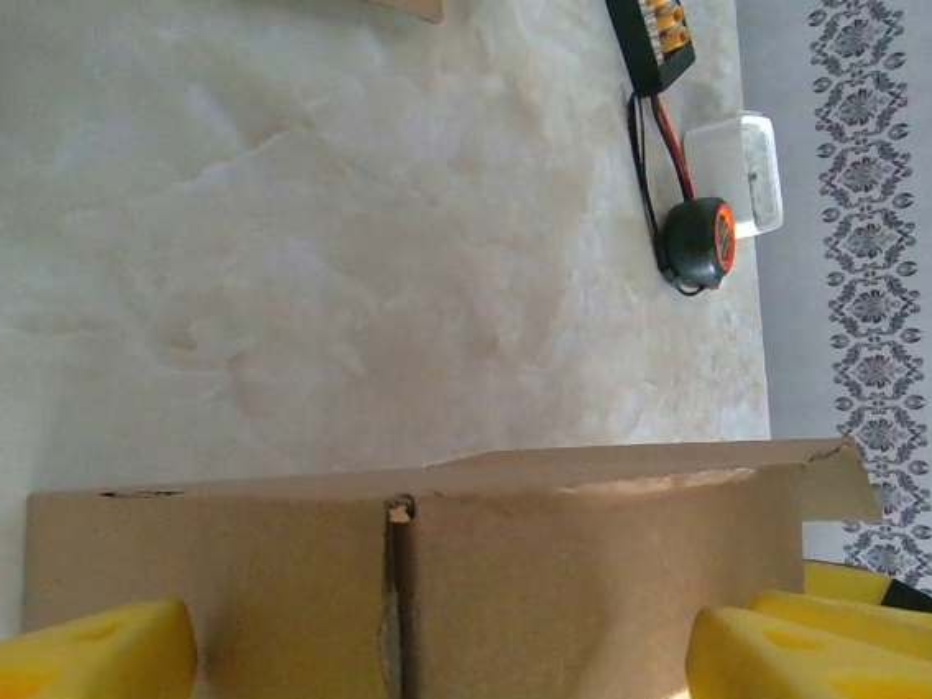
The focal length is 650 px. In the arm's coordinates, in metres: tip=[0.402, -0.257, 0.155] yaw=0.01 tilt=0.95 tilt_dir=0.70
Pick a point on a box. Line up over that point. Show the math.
Box: at (470, 624)
Where the gripper would land: (441, 636)
Gap right in the picture ≈ -0.009 m, ignoring height (the point only appears right of the landing spot because of the viewpoint)
Gap up in the picture ≈ 0.005 m
Picture right, in the arm's axes = (cos(yaw), sin(yaw)) = (cos(0.01), sin(0.01)) = (1.000, 0.010)
Picture up, in the arm's axes = (-sin(yaw), cos(yaw)) = (-0.010, 1.000)
Move = gap right × picture right + gap up × picture up = -0.009 × (1.000, 0.010) + 0.005 × (-0.010, 1.000) = (-0.009, 0.005) m
Target = tip + move = (0.402, -0.257) + (-0.009, 0.005) = (0.393, -0.252) m
Distance to move = √((-0.009)² + 0.005²) = 0.010 m
Lined up before the move (within 0.02 m)? 0.010 < 0.02, so yes
